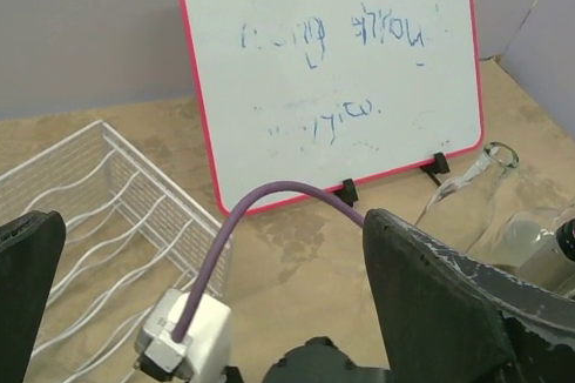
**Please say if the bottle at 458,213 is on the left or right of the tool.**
Right.

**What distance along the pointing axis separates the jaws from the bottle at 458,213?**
Approximately 172 mm.

